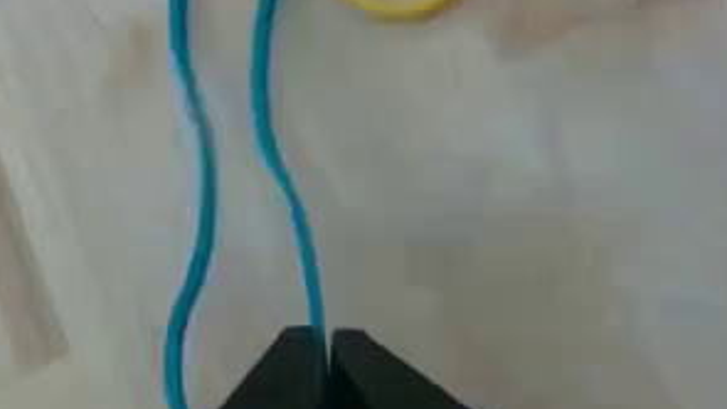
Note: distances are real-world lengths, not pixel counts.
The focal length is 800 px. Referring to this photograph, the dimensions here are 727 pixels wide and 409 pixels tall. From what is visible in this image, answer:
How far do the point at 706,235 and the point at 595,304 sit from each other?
18mm

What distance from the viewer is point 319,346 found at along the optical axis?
10.1 cm

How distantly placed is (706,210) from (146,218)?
3.47 inches

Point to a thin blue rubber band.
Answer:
(262, 92)

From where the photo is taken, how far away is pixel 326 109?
0.133 meters

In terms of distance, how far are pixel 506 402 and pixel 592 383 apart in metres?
0.013

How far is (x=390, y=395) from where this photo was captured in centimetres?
8.4

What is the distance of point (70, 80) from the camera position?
14.1 centimetres

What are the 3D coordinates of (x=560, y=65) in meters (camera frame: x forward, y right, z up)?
(0.128, 0.030, 0.021)

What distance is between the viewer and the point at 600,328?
0.406 ft

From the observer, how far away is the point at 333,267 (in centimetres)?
13.1

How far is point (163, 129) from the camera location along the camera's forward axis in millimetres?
138

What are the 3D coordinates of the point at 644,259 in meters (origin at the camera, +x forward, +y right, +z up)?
(0.124, 0.041, -0.008)

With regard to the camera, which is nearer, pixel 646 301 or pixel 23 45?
pixel 646 301

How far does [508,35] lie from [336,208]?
0.038m

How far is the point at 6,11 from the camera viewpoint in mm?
145
